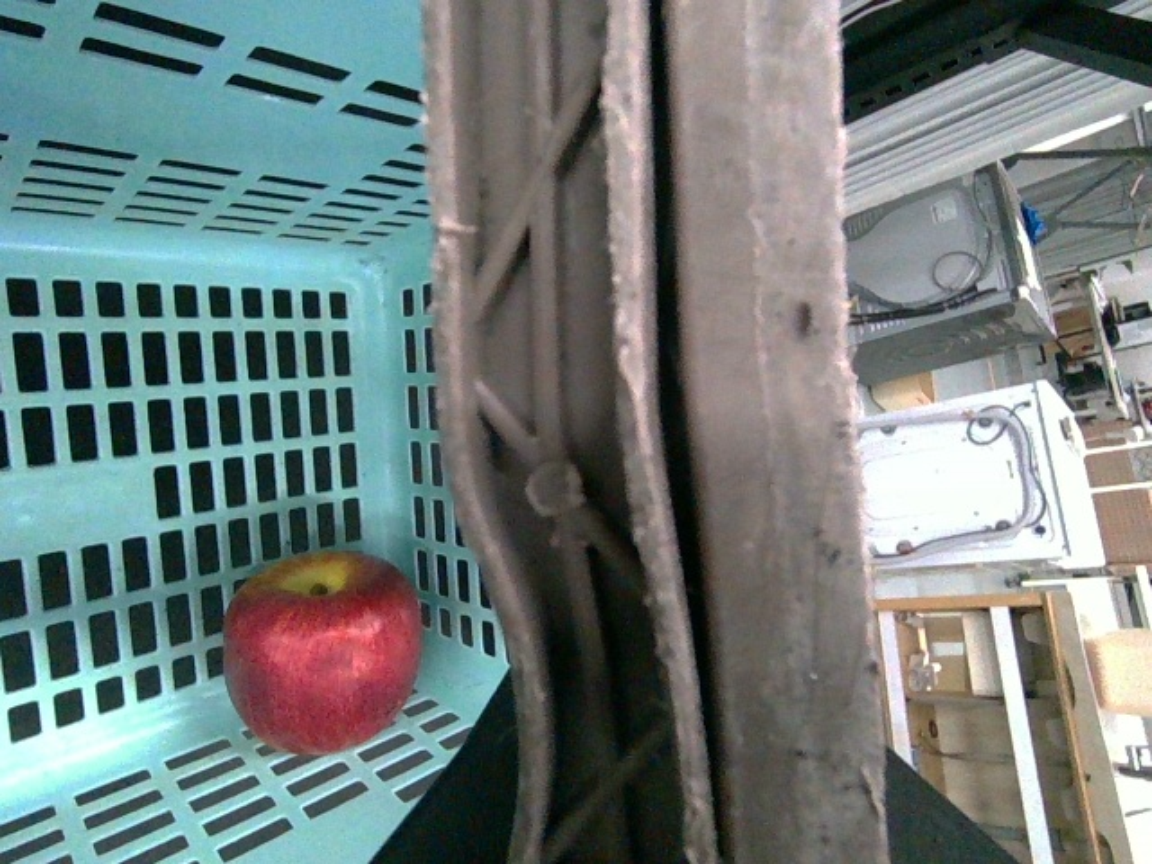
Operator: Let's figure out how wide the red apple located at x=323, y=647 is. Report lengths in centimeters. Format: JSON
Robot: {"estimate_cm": 7.5}
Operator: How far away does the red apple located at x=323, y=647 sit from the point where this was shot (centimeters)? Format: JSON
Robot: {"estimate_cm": 26.8}
